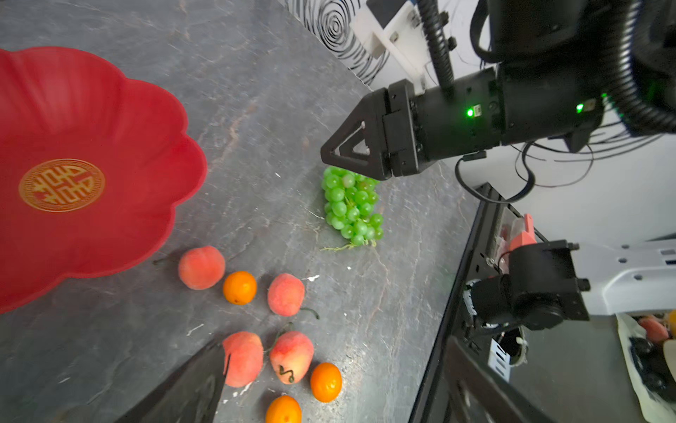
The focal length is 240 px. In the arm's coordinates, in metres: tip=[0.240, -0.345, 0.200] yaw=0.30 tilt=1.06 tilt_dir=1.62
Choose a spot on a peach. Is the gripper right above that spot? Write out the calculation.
Peach: at (243, 345)
Where the gripper would land: (262, 358)
Error right in the image ≈ -0.024 m
Error up in the image ≈ 0.008 m
Image right, in the arm's axes = (cos(yaw), sin(yaw)) = (cos(0.30), sin(0.30)) = (0.955, 0.296)
Image up, in the arm's axes = (-sin(yaw), cos(yaw)) = (-0.296, 0.955)
Move = error right × image right + error up × image up = -0.024 × (0.955, 0.296) + 0.008 × (-0.296, 0.955) = (-0.025, 0.001) m
New position = tip + move = (0.240, -0.345) + (-0.025, 0.001) = (0.215, -0.344) m
Distance to move = √((-0.025)² + 0.001²) = 0.025 m
Lined up (within 0.02 m)? 0.025 ≥ 0.02, so no
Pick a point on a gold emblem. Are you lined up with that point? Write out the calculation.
Gold emblem: at (62, 185)
Where the gripper would land: (262, 358)
Error right in the image ≈ -0.221 m
Error up in the image ≈ 0.142 m
Image right, in the arm's axes = (cos(yaw), sin(yaw)) = (cos(0.30), sin(0.30)) = (0.955, 0.296)
Image up, in the arm's axes = (-sin(yaw), cos(yaw)) = (-0.296, 0.955)
Move = error right × image right + error up × image up = -0.221 × (0.955, 0.296) + 0.142 × (-0.296, 0.955) = (-0.253, 0.070) m
New position = tip + move = (0.240, -0.345) + (-0.253, 0.070) = (-0.013, -0.275) m
Distance to move = √((-0.253)² + 0.070²) = 0.263 m
Lined up (within 0.02 m)? 0.263 ≥ 0.02, so no
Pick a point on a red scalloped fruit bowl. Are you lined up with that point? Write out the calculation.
Red scalloped fruit bowl: at (102, 162)
Where the gripper would land: (262, 358)
Error right in the image ≈ -0.202 m
Error up in the image ≈ 0.177 m
Image right, in the arm's axes = (cos(yaw), sin(yaw)) = (cos(0.30), sin(0.30)) = (0.955, 0.296)
Image up, in the arm's axes = (-sin(yaw), cos(yaw)) = (-0.296, 0.955)
Move = error right × image right + error up × image up = -0.202 × (0.955, 0.296) + 0.177 × (-0.296, 0.955) = (-0.245, 0.109) m
New position = tip + move = (0.240, -0.345) + (-0.245, 0.109) = (-0.005, -0.236) m
Distance to move = √((-0.245)² + 0.109²) = 0.268 m
Lined up (within 0.02 m)? 0.268 ≥ 0.02, so no
